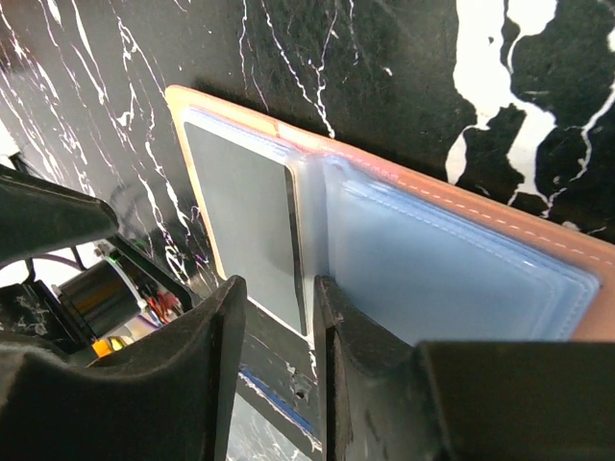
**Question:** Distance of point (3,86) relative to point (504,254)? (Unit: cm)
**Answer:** Approximately 46.5 cm

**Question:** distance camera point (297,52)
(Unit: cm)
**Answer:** Approximately 11.0 cm

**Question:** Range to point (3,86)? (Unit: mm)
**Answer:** Approximately 385 mm

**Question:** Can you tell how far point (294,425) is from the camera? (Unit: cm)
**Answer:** Approximately 29.4 cm

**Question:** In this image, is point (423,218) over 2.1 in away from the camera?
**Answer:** Yes

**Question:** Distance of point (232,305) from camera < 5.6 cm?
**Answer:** No

